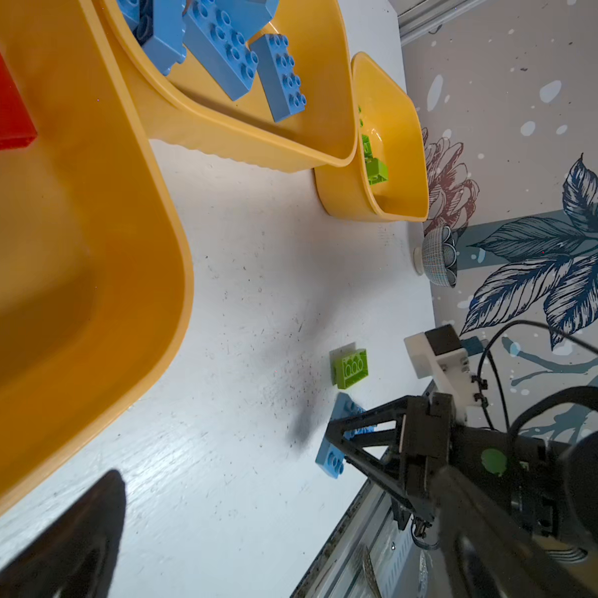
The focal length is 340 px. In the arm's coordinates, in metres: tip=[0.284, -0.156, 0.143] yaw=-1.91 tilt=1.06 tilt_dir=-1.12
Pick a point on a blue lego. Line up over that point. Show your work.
Blue lego: pixel (213, 40)
Spot straight below the gripper: (78, 432)
Offset right in the image ≈ 0.050 m
Offset up in the image ≈ 0.243 m
Image right, in the arm's axes = (cos(yaw), sin(yaw)) = (cos(-1.91), sin(-1.91)) = (-0.333, -0.943)
Image up, in the arm's axes = (-sin(yaw), cos(yaw)) = (0.943, -0.333)
Move = offset right × image right + offset up × image up = 0.050 × (-0.333, -0.943) + 0.243 × (0.943, -0.333) = (0.212, -0.128) m
Target = tip + move = (0.284, -0.156) + (0.212, -0.128) = (0.496, -0.284) m
Distance to move = √(0.212² + (-0.128)²) = 0.248 m
Lined up before moving (within 0.02 m)? 0.248 ≥ 0.02, so no
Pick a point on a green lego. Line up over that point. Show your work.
Green lego: pixel (352, 364)
Spot straight below the gripper: (78, 432)
Offset right in the image ≈ 0.288 m
Offset up in the image ≈ 0.032 m
Image right, in the arm's axes = (cos(yaw), sin(yaw)) = (cos(-1.91), sin(-1.91)) = (-0.333, -0.943)
Image up, in the arm's axes = (-sin(yaw), cos(yaw)) = (0.943, -0.333)
Move = offset right × image right + offset up × image up = 0.288 × (-0.333, -0.943) + 0.032 × (0.943, -0.333) = (-0.066, -0.282) m
Target = tip + move = (0.284, -0.156) + (-0.066, -0.282) = (0.218, -0.438) m
Distance to move = √((-0.066)² + (-0.282)²) = 0.290 m
Lined up before moving (within 0.02 m)? 0.290 ≥ 0.02, so no
